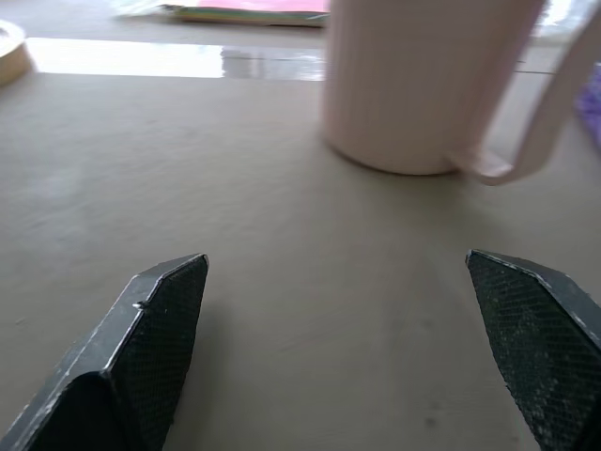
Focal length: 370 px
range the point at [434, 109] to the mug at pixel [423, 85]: 0.4 inches
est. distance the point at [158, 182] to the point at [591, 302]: 5.5 inches
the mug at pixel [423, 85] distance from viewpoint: 5.2 inches
